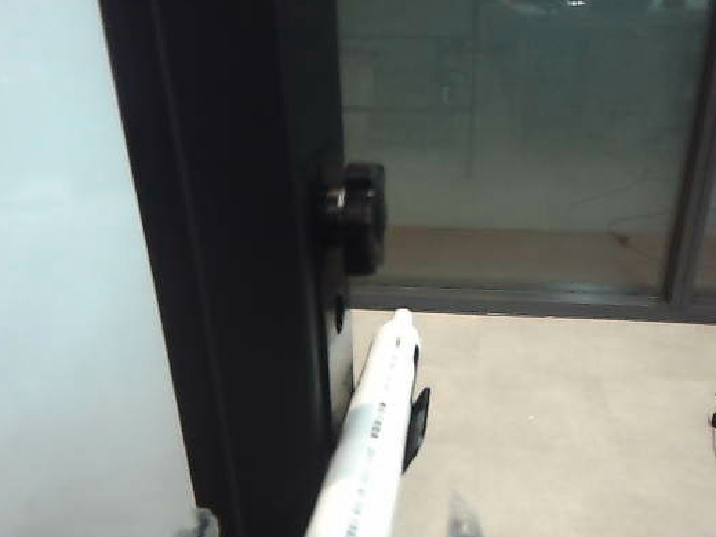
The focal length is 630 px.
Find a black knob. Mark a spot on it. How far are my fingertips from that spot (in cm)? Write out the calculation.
Where the fingertips would meet: at (333, 535), depth ≈ 9.6 cm
Black knob: at (353, 210), depth ≈ 11.5 cm
Ahead = object depth − fingertip depth = 11.5 − 9.6 = 1.9 cm
Right of the fingertips ≈ 0.2 cm
Down from the fingertips ≈ -5.2 cm
Total distance = √(ahead² + right² + down²) = √(1.9² + 0.2² + (-5.2)²) = 5.5 cm
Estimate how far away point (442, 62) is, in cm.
163.2
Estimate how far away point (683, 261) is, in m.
1.77
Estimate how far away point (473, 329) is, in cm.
183.5
